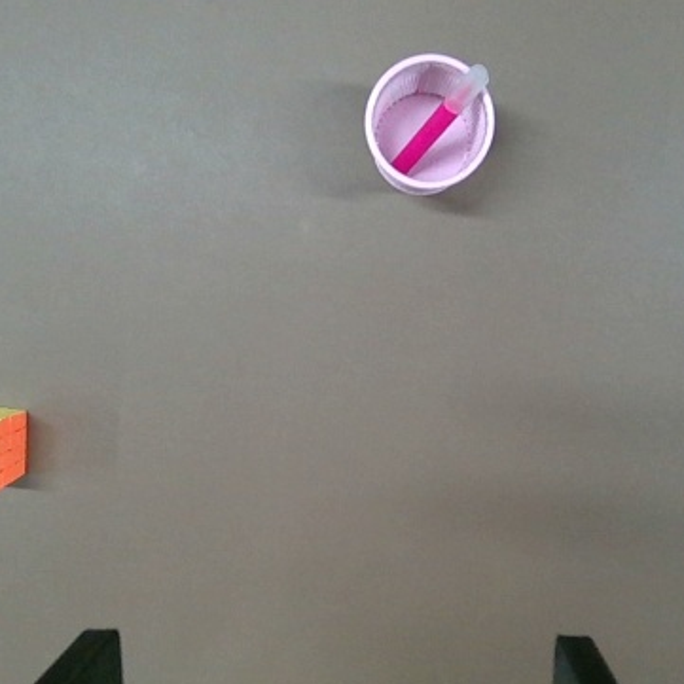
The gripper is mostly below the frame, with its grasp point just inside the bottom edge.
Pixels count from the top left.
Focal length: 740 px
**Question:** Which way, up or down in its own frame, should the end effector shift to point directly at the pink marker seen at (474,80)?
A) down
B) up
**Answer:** B) up

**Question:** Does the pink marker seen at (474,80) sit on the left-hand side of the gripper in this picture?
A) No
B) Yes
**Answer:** A) No

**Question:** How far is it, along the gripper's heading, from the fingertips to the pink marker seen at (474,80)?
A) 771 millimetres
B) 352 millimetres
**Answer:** B) 352 millimetres

